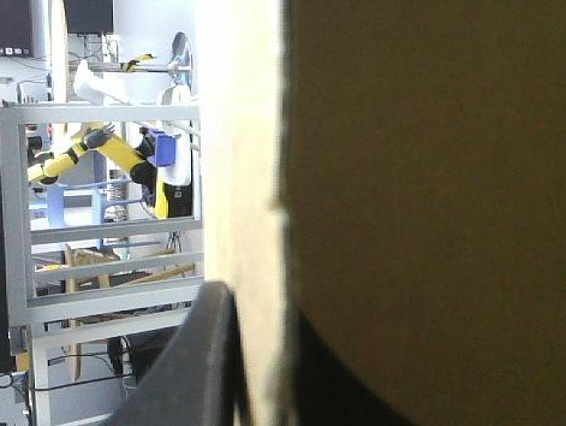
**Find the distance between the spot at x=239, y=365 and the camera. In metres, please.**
0.103 metres, roughly.

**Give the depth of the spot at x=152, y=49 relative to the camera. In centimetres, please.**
Depth: 378.5 centimetres.

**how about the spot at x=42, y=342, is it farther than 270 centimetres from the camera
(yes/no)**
No

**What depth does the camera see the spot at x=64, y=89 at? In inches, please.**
122.0 inches.

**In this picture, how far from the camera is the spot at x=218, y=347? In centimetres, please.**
Looks like 9.0 centimetres.

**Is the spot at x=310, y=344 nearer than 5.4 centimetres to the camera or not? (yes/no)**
No

